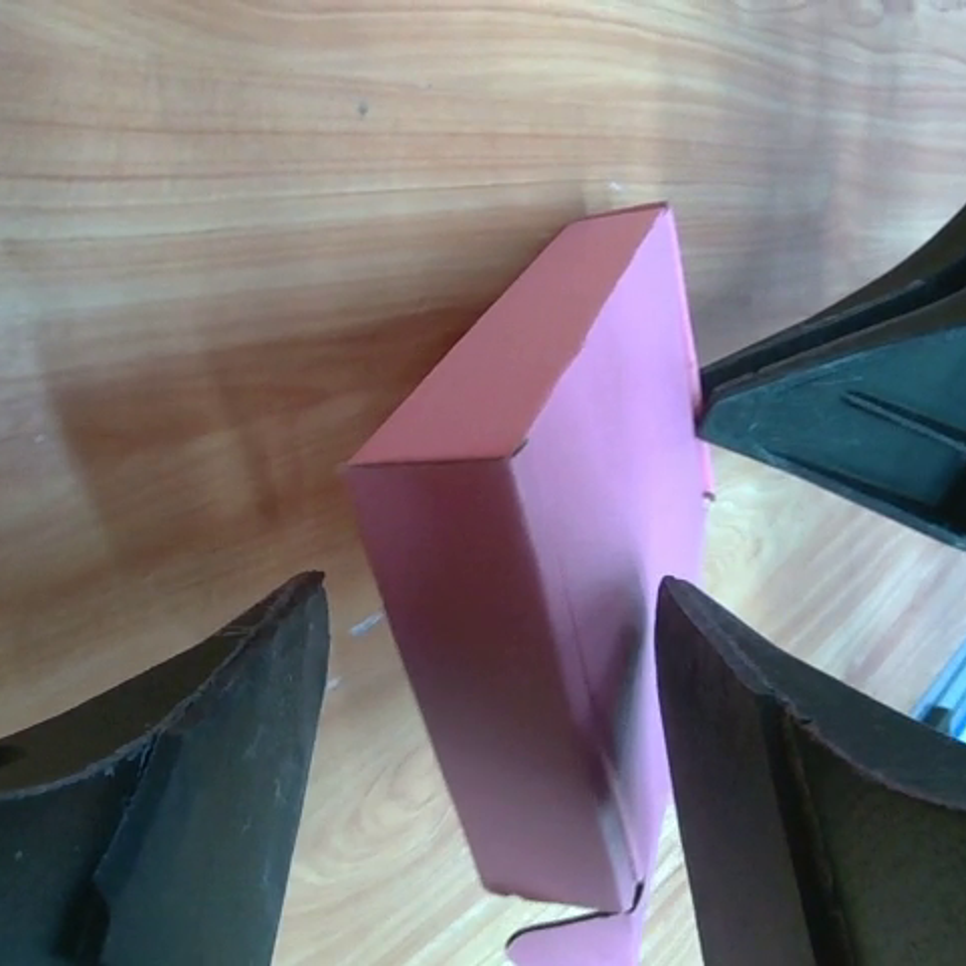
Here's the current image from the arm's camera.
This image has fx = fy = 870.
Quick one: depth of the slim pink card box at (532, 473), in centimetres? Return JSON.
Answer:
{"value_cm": 11.0}
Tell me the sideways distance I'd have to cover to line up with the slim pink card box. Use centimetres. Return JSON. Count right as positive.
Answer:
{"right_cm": 0.6}
